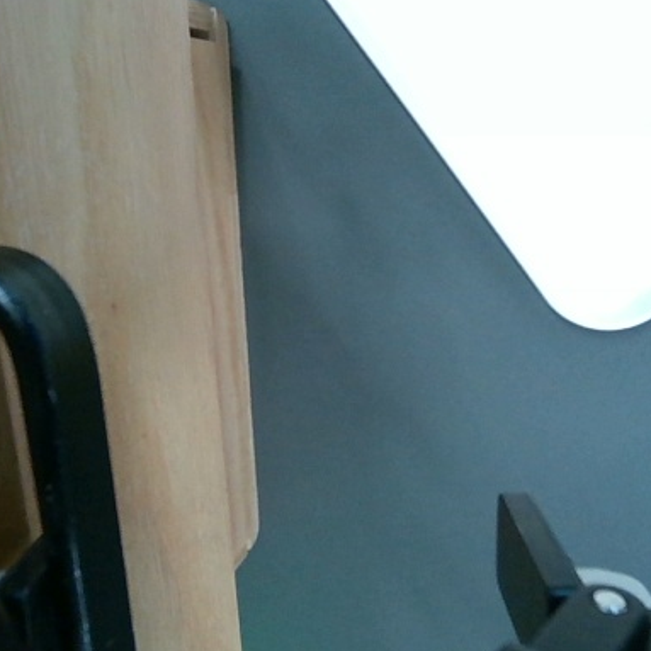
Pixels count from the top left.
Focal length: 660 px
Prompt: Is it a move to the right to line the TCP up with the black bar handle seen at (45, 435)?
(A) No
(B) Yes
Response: A

